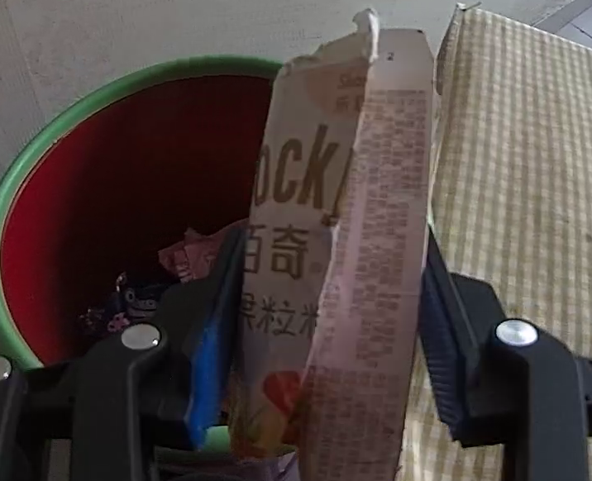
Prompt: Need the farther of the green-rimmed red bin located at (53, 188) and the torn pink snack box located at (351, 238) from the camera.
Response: The green-rimmed red bin is further.

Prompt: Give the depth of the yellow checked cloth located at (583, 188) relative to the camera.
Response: I'd estimate 31.4 centimeters.

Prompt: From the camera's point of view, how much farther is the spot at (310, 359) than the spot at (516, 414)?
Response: 2.7 centimeters farther.

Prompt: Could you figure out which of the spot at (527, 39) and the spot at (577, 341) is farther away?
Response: The spot at (527, 39) is deeper.

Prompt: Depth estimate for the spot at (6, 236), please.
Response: Approximately 24.8 centimeters.

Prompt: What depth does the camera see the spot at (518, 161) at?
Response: Roughly 32.6 centimeters.

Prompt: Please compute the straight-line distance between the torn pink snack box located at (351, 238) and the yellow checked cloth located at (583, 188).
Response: Looks like 28.4 centimeters.

